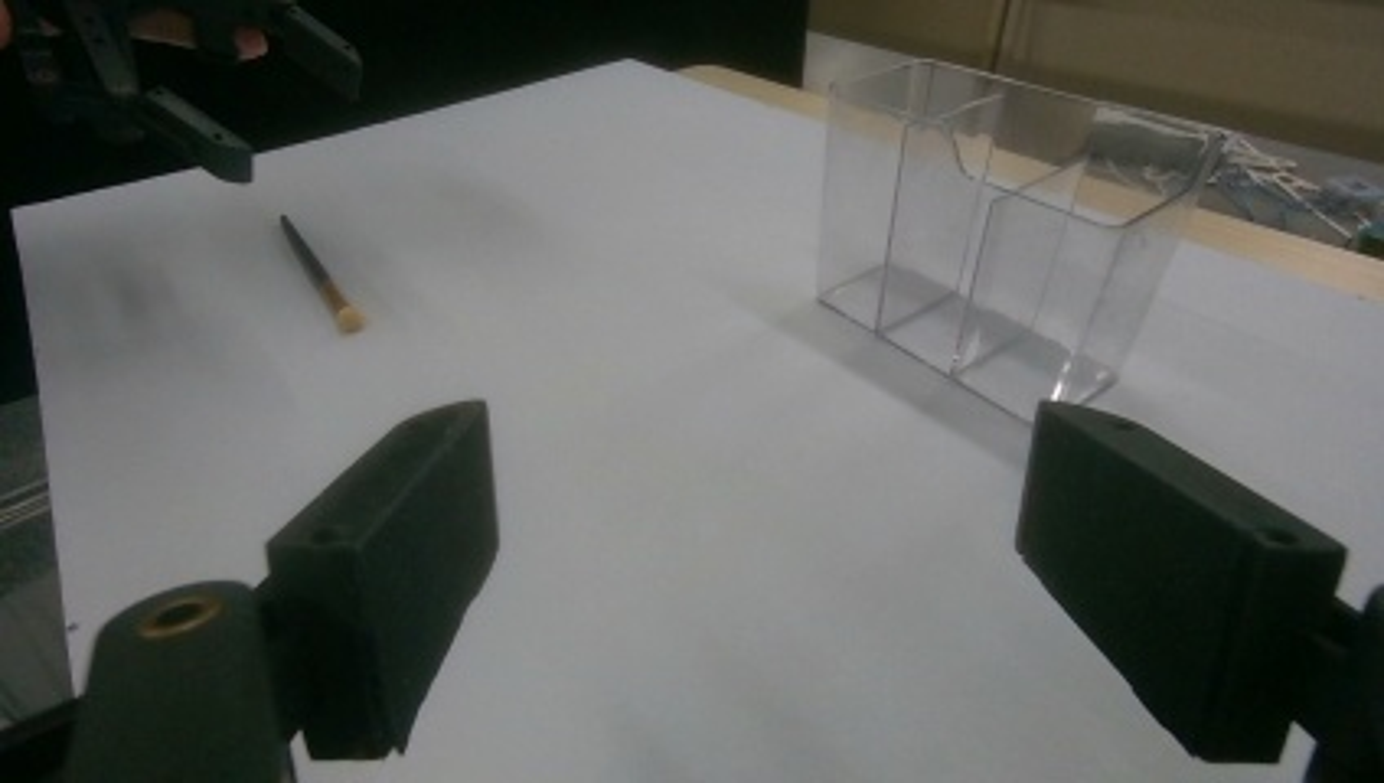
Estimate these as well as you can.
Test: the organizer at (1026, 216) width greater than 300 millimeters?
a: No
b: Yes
a: No
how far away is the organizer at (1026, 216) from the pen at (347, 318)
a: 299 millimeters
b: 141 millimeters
a: 299 millimeters
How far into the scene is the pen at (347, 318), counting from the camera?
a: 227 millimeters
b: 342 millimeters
b: 342 millimeters
